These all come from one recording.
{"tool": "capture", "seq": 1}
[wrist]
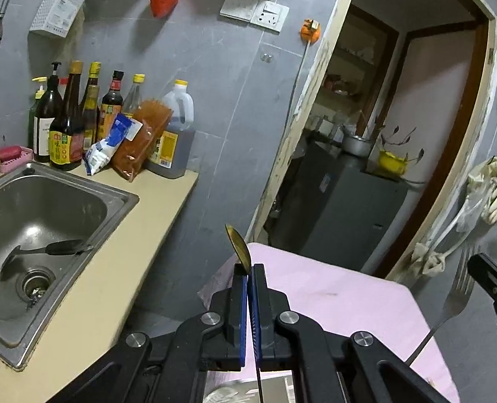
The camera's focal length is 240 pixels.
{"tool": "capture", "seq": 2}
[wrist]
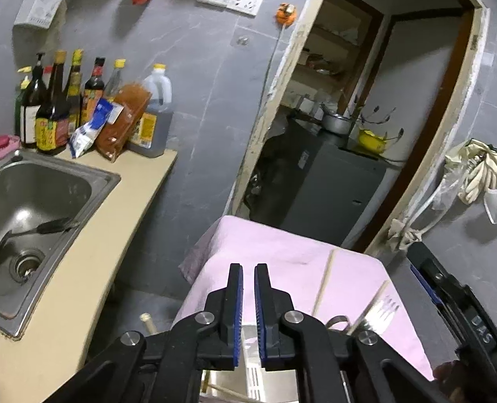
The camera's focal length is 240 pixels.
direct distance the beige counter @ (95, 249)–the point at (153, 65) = 52.7 cm
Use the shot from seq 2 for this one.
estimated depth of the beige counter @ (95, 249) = 31.2 cm
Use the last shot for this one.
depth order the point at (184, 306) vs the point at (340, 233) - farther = the point at (340, 233)
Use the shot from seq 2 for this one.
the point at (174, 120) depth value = 66.1 cm
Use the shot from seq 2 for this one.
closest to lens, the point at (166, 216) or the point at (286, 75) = the point at (286, 75)
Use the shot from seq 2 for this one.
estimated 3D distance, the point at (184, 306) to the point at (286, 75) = 64.0 cm
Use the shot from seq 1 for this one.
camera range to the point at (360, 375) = 5.0 cm
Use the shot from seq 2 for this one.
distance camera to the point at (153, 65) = 56.8 cm
